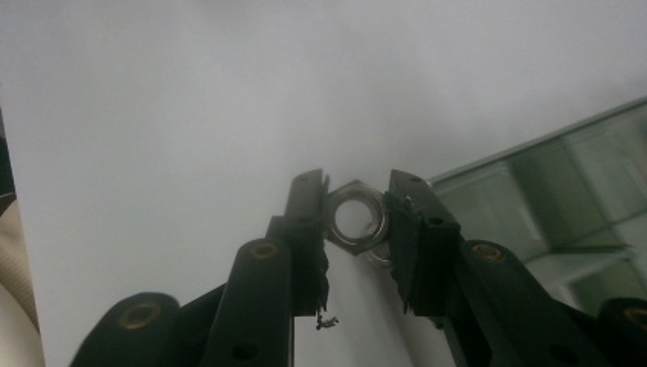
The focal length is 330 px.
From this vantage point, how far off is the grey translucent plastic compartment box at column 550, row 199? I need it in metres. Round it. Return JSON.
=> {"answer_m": 0.17}
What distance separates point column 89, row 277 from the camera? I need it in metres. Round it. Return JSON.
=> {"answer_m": 0.16}
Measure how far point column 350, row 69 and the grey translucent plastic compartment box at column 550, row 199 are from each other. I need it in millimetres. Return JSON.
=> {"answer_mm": 124}
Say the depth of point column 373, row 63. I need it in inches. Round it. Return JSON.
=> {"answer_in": 7}
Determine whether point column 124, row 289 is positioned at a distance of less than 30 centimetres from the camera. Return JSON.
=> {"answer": true}
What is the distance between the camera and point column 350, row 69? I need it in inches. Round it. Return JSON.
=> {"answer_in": 7}
